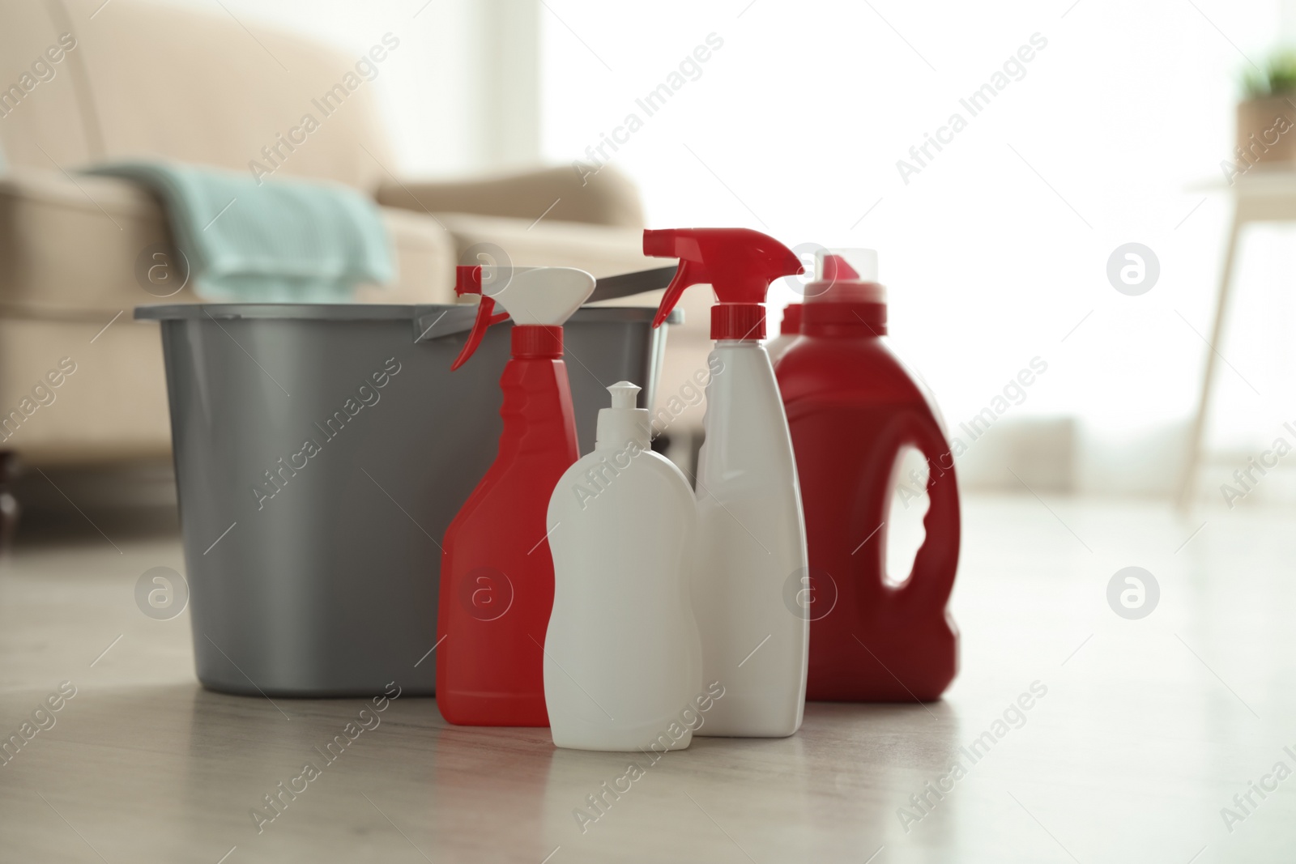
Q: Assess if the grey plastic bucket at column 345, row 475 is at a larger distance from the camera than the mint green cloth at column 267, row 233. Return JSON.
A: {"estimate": false}
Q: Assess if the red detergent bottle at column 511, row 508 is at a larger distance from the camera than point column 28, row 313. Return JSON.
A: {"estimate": false}
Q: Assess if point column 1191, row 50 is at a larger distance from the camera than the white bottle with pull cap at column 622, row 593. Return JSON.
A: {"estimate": true}
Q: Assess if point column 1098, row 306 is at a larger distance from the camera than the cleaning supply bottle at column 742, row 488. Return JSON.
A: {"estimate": true}
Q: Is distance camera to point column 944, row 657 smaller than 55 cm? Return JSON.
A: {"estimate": false}
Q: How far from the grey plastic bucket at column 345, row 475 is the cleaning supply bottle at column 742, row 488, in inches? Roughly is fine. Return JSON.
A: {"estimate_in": 9}
